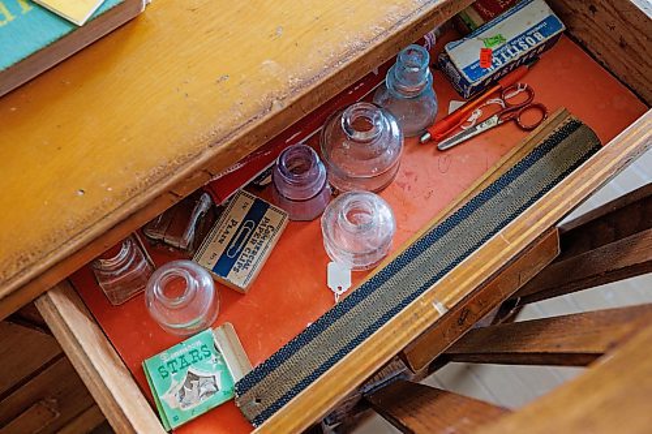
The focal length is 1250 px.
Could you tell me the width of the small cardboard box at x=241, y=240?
My estimate is 2.1 in.

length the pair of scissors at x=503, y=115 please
4.0 in, roughly.

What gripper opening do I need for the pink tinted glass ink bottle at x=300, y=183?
The pink tinted glass ink bottle at x=300, y=183: about 1.8 in.

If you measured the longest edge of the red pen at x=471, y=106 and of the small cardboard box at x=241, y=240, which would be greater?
The red pen is bigger.

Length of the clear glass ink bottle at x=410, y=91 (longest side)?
My estimate is 3.2 in.

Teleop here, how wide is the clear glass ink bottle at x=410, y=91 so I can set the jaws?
2.0 in or so.

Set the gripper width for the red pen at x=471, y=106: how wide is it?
Best guess: 0.4 in.

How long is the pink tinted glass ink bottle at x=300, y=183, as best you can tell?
Around 2.6 in, longest side.

